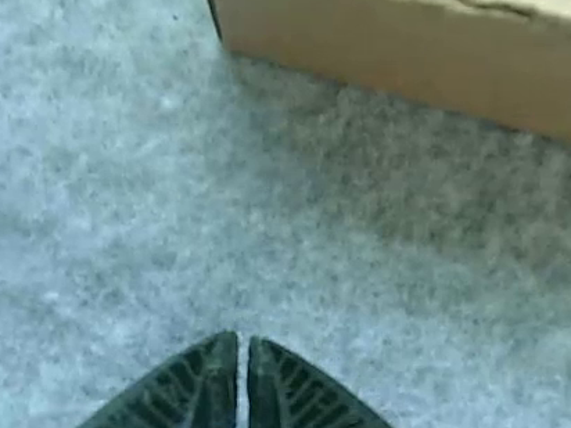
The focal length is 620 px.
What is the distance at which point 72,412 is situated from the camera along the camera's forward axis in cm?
13.5

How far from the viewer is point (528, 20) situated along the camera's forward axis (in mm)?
99

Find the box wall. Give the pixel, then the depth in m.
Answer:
[449,40], 0.112 m

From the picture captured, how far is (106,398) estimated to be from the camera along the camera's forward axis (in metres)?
0.135

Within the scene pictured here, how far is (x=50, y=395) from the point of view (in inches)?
5.33

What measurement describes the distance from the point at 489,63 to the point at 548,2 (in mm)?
50

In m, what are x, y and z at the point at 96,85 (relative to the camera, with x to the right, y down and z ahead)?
(-0.045, -0.030, 0.149)

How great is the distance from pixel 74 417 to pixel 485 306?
94 millimetres

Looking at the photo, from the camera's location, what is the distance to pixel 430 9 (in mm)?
102

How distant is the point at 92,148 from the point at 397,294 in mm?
78

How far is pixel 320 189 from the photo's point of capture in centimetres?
14.5

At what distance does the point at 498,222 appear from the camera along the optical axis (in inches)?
5.65

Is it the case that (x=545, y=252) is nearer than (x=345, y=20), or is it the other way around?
(x=345, y=20)

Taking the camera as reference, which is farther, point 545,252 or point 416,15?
point 545,252

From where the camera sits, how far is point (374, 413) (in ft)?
0.338

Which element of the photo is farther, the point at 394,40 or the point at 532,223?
the point at 532,223

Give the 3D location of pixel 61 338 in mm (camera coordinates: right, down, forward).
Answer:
(-50, 28, 138)

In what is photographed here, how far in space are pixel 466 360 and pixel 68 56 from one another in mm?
116
